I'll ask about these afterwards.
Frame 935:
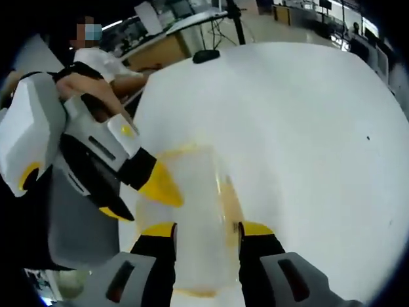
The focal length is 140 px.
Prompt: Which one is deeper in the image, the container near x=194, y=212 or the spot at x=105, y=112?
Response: container near x=194, y=212

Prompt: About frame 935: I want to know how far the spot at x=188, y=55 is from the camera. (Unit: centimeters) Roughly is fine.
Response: 152

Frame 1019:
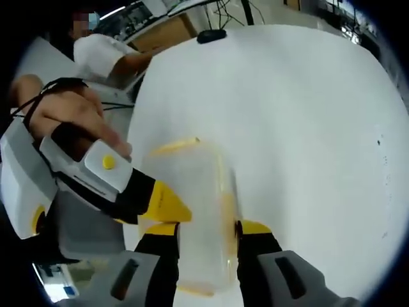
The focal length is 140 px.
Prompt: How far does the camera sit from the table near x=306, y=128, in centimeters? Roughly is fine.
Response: 17

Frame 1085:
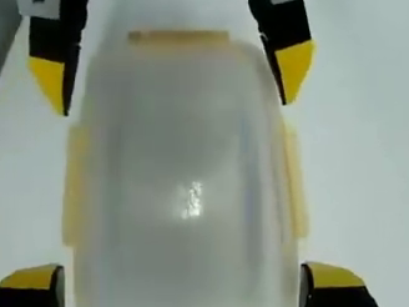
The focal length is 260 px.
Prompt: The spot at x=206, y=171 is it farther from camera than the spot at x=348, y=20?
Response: No.

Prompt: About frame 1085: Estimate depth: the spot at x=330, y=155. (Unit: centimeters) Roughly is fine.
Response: 21

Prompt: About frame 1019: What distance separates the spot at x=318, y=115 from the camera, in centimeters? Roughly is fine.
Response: 17

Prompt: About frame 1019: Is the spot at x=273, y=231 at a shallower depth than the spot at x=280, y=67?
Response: Yes.

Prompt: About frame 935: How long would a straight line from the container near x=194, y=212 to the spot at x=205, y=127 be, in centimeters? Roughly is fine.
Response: 16

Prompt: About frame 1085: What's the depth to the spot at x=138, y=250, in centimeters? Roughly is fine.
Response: 18

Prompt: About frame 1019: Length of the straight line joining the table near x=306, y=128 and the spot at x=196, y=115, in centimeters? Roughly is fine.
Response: 20

